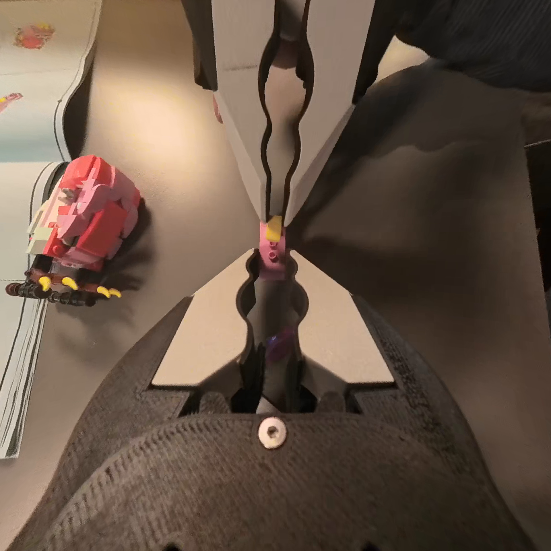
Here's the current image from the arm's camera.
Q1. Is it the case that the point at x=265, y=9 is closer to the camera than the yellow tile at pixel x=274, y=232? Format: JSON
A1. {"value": true}

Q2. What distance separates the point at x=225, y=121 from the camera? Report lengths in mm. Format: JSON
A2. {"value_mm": 109}

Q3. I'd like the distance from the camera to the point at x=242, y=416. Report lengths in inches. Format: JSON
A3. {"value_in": 2.1}

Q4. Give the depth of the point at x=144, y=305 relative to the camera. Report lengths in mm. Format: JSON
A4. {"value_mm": 153}

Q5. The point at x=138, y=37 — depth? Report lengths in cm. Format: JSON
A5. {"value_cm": 21.3}

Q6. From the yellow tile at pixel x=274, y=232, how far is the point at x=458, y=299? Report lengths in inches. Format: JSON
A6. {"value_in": 5.1}

